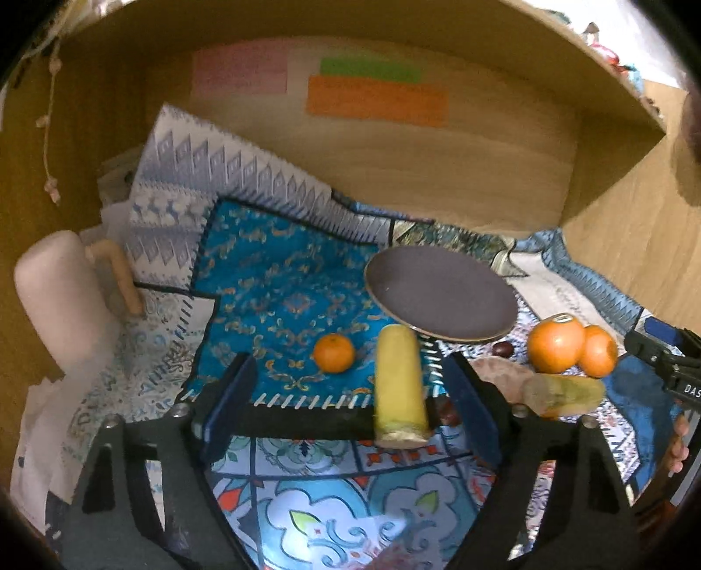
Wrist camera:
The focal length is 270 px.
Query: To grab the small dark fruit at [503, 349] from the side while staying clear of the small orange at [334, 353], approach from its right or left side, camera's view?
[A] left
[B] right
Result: B
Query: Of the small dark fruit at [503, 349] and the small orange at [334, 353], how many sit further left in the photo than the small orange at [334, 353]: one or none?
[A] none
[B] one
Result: A
